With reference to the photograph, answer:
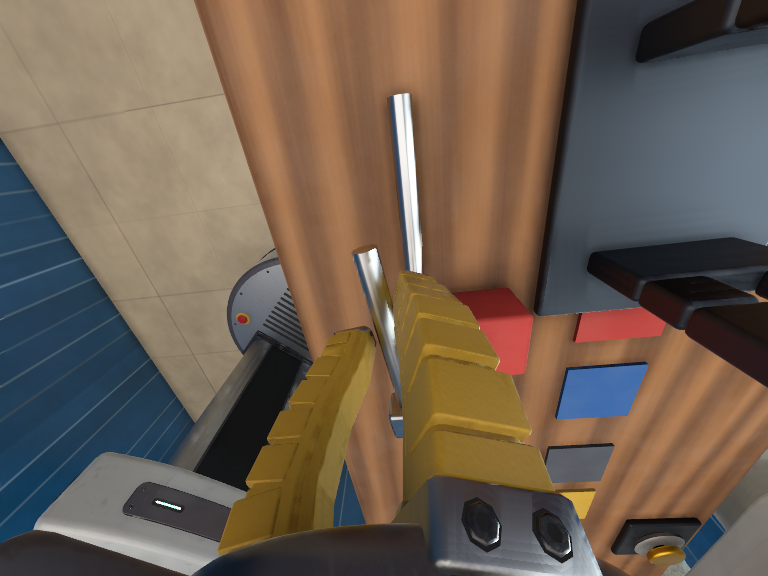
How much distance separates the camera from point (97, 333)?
1142mm

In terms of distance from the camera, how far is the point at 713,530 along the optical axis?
1.121m

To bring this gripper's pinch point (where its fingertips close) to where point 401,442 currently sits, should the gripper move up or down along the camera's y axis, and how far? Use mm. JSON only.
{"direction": "down", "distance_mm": 170}

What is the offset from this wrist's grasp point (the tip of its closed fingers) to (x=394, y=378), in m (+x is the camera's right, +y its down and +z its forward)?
(-0.002, 0.025, 0.006)

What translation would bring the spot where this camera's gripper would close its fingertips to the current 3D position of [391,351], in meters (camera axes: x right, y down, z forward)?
(-0.004, 0.009, -0.002)

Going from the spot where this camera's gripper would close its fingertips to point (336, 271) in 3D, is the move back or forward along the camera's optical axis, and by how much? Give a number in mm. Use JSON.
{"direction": "forward", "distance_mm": 94}

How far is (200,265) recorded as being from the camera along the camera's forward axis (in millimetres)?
1117

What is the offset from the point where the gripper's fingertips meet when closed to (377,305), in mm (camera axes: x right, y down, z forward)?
(-10, -15, -13)

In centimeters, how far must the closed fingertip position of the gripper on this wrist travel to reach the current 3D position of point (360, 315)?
11.8

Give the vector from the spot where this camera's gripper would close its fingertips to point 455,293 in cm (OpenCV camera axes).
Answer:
(5.4, -1.8, 9.6)

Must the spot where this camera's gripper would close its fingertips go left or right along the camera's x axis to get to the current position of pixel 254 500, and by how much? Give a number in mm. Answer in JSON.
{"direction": "left", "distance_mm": 44}

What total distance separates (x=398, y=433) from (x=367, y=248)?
0.110m

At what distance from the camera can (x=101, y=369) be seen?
114.3 centimetres

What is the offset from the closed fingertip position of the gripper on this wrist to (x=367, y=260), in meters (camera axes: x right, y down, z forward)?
(-0.014, -0.035, -0.022)

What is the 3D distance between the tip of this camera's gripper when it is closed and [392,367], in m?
0.019

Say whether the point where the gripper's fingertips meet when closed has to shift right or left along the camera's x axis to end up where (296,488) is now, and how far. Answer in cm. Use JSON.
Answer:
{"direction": "left", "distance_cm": 3.2}

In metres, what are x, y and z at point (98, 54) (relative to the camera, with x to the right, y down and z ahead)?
(-0.849, -0.694, 0.807)

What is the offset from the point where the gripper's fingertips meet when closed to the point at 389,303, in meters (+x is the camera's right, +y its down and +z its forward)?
(-0.005, -0.016, -0.011)
